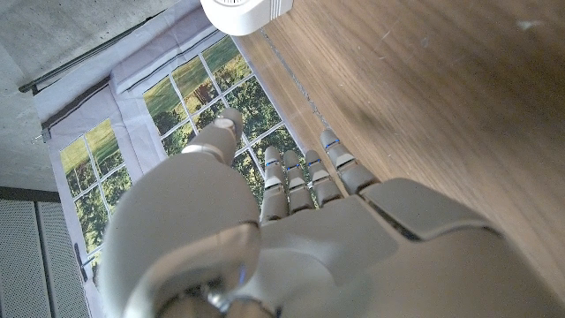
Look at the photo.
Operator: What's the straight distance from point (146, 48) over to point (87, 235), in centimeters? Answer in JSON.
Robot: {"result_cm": 66.4}
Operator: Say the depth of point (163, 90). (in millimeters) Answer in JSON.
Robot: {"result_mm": 720}
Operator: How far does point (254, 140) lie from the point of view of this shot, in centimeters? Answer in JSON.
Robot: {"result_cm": 61.9}
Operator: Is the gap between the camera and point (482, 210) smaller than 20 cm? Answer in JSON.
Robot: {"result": true}
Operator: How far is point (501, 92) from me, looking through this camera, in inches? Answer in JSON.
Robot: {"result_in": 3.4}
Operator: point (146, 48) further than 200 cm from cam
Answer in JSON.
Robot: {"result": false}
